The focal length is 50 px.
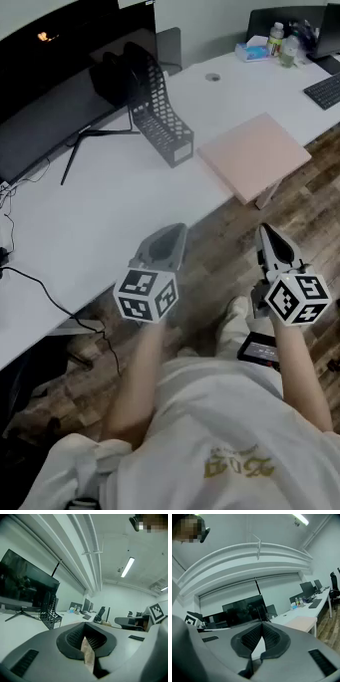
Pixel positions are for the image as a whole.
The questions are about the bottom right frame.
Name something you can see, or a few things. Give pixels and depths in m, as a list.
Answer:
- folder (304, 620): 0.298 m

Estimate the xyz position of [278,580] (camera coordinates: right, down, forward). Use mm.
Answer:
(661, -511, 1311)

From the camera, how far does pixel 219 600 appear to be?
111.5 centimetres

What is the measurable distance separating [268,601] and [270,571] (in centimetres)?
76.3

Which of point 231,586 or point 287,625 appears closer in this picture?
point 287,625

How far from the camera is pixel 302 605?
694 millimetres

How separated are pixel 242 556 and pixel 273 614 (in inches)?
49.36

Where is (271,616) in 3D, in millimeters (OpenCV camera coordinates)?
(270, 331, 818)

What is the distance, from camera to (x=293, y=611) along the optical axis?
711 millimetres

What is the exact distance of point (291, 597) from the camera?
0.92 m

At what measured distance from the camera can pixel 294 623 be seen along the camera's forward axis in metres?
0.35

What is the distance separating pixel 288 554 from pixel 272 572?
0.69m

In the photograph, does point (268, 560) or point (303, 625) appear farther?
point (268, 560)

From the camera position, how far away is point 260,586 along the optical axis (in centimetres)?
123.7

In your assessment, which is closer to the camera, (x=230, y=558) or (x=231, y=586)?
(x=230, y=558)

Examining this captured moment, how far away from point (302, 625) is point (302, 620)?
9.6 centimetres

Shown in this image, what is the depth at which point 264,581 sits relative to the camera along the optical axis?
1.28m

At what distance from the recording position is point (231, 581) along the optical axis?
1102 mm
